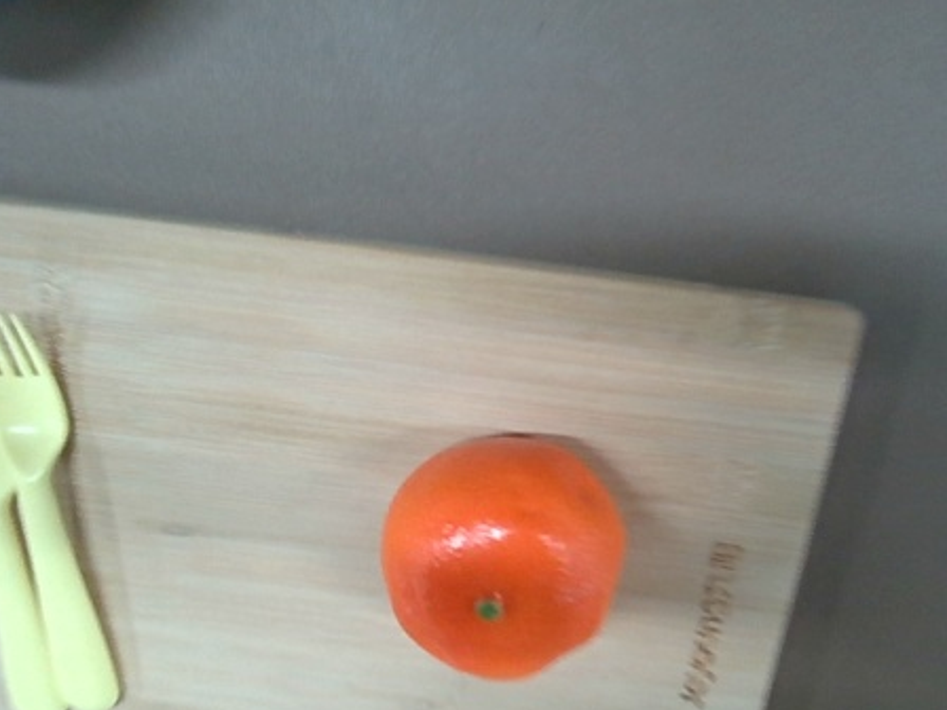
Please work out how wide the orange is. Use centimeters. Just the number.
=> 7.4
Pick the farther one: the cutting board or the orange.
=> cutting board
